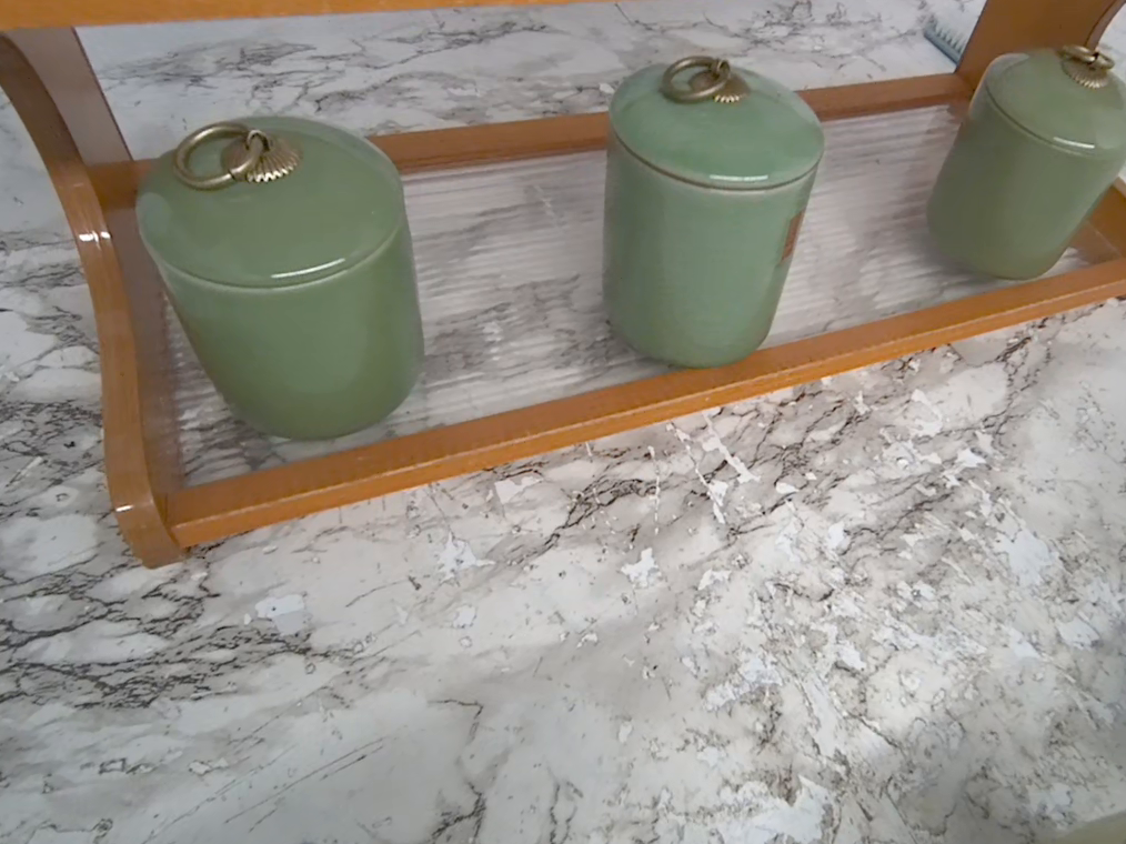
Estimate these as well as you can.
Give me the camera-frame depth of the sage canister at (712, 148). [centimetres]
25.7 centimetres.

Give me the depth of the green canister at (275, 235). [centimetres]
21.7 centimetres.

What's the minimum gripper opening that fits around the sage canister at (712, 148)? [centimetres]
7.4 centimetres.

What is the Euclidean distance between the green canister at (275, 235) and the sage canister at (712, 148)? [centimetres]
14.1 centimetres.

